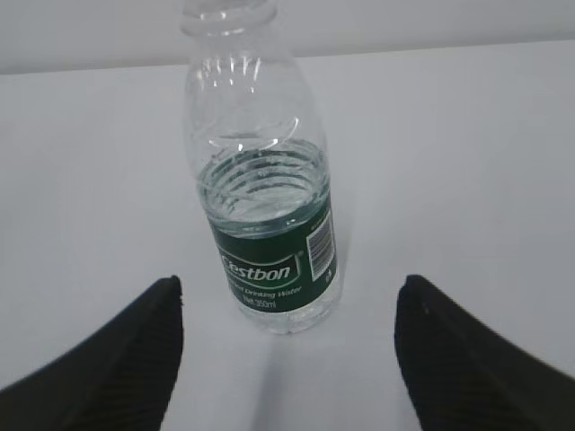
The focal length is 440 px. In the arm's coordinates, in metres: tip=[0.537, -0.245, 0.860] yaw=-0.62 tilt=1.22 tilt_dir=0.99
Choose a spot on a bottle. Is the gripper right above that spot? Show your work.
Bottle: at (256, 147)
Spot straight below the gripper: (311, 426)
Gap right in the image ≈ -0.012 m
Gap up in the image ≈ 0.079 m
Image right, in the arm's axes = (cos(yaw), sin(yaw)) = (cos(-0.62), sin(-0.62)) = (0.814, -0.581)
Image up, in the arm's axes = (-sin(yaw), cos(yaw)) = (0.581, 0.814)
Move = gap right × image right + gap up × image up = -0.012 × (0.814, -0.581) + 0.079 × (0.581, 0.814) = (0.036, 0.071) m
New position = tip + move = (0.537, -0.245) + (0.036, 0.071) = (0.573, -0.174) m
Distance to move = √(0.036² + 0.071²) = 0.080 m
Lined up (within 0.02 m)? 0.080 ≥ 0.02, so no
